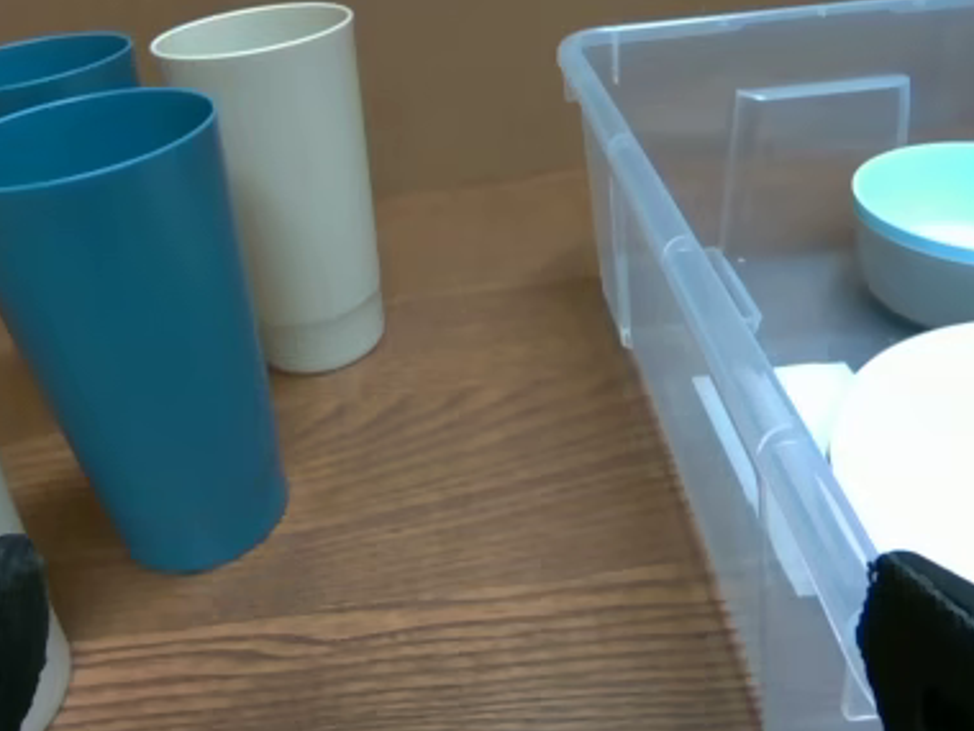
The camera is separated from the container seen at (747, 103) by 43 centimetres.
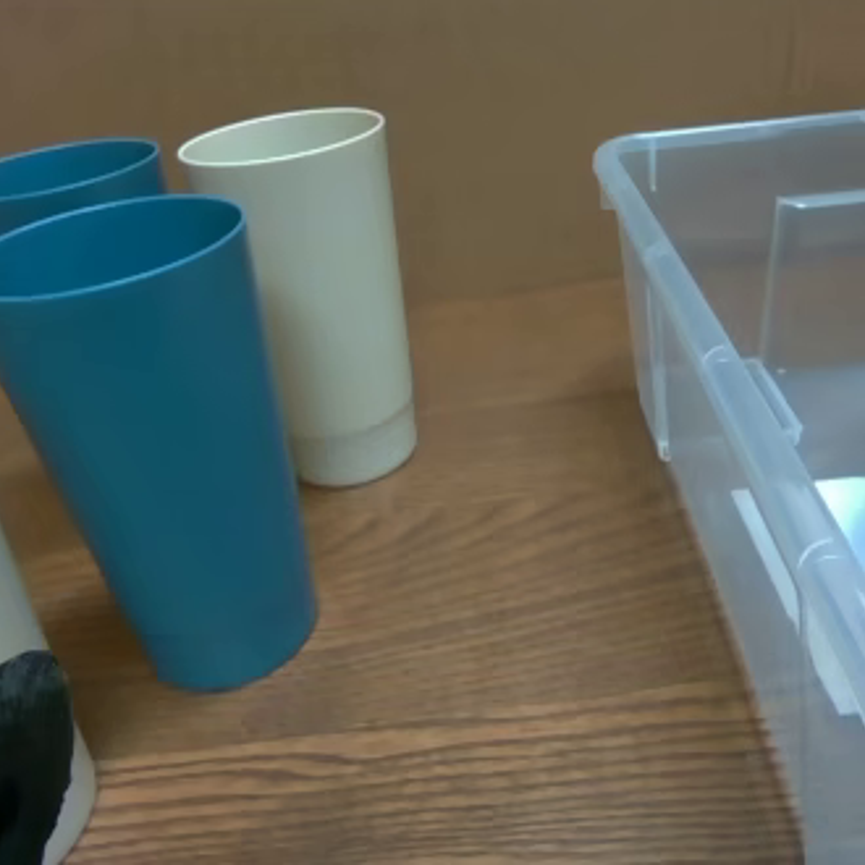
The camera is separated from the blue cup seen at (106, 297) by 23 centimetres.
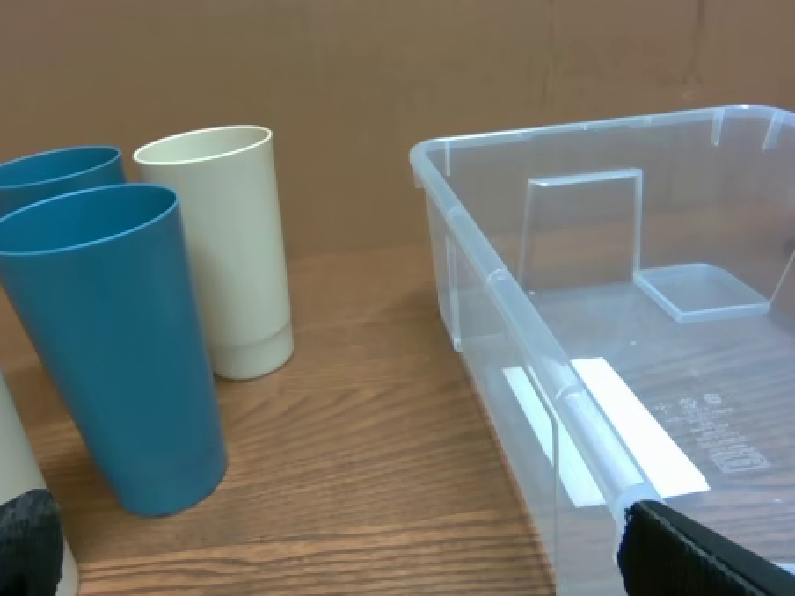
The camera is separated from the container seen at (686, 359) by 38 centimetres.
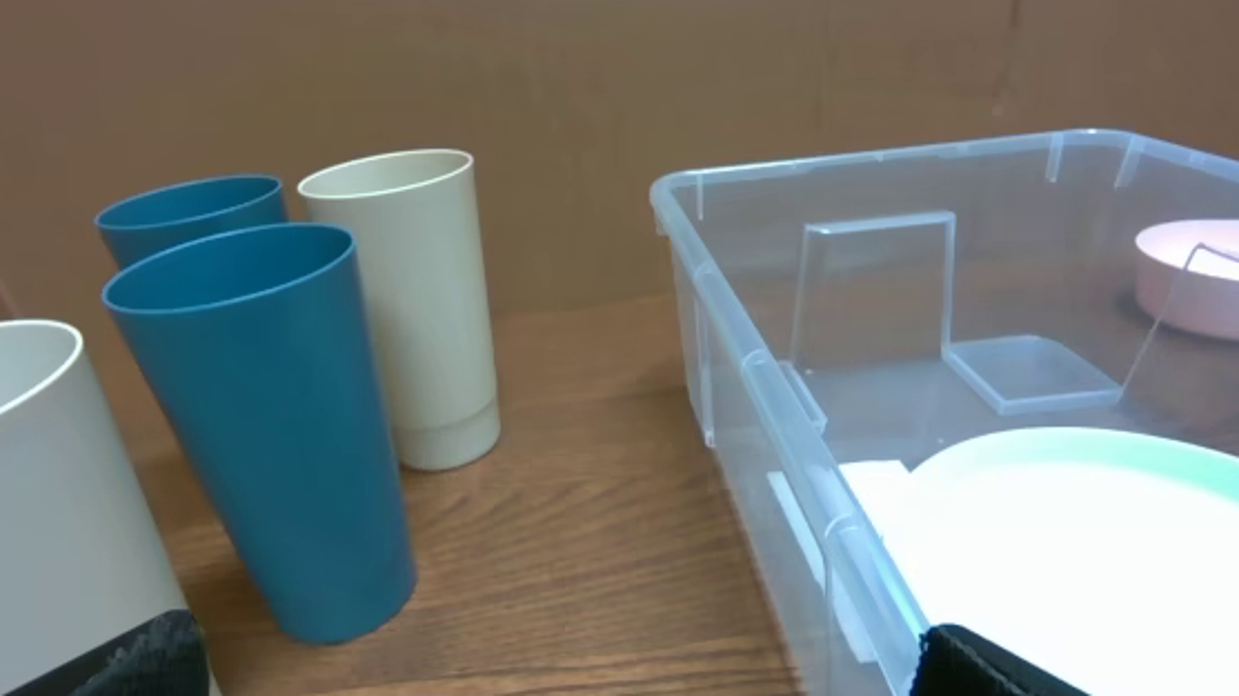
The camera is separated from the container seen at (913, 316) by 46 centimetres.
